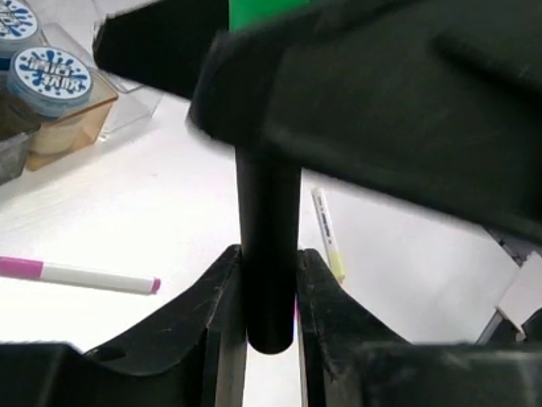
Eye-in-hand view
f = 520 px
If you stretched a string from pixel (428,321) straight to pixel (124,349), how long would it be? about 55.9 cm
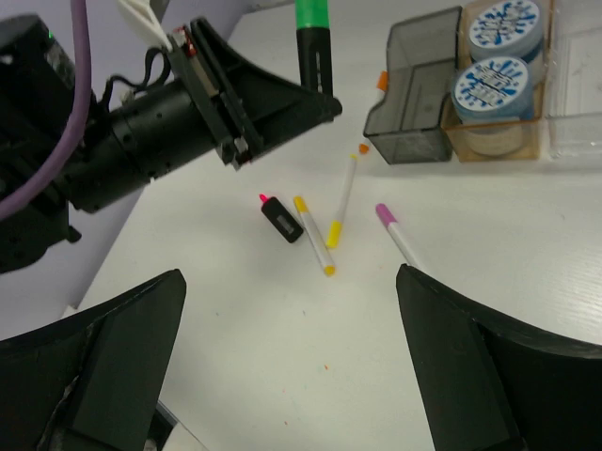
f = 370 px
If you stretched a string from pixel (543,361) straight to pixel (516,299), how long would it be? about 29.2 cm
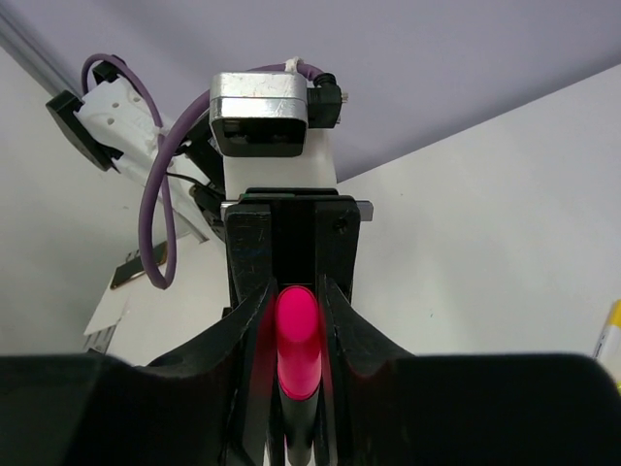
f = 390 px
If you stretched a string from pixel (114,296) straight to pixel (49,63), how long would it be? about 49.3 cm
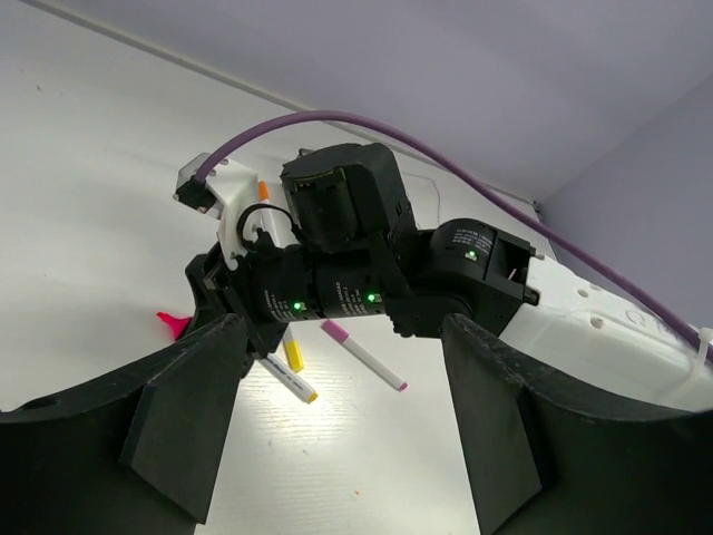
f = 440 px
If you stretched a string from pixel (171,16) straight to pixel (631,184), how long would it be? about 88.6 cm
